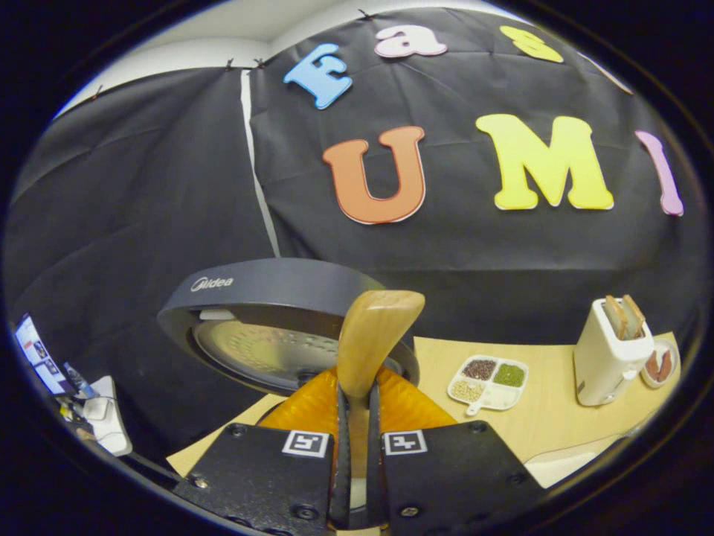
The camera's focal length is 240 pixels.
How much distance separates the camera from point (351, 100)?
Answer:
0.562 meters.
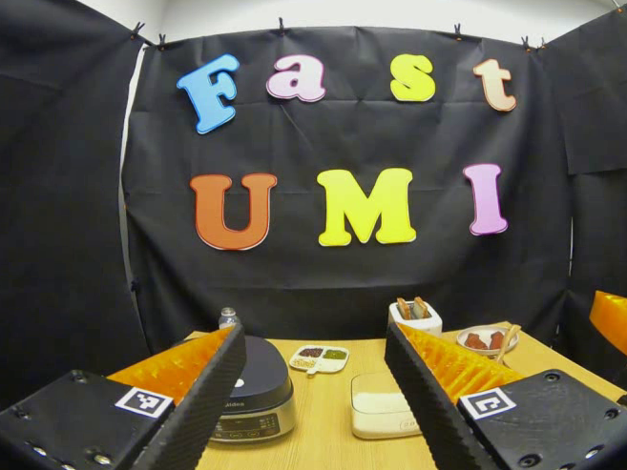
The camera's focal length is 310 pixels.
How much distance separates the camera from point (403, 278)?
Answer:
0.998 meters.
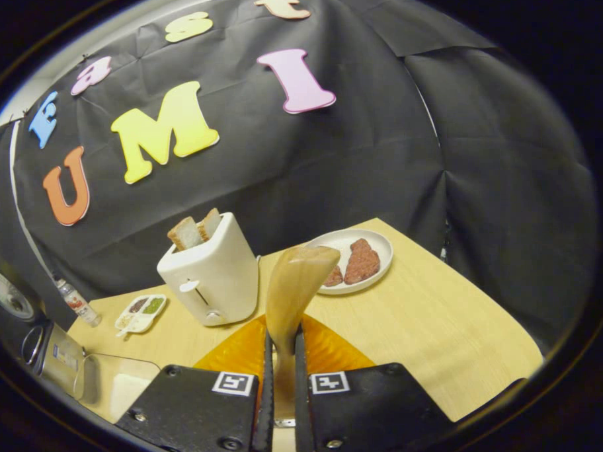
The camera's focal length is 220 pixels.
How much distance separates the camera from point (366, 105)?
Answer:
0.583 meters.
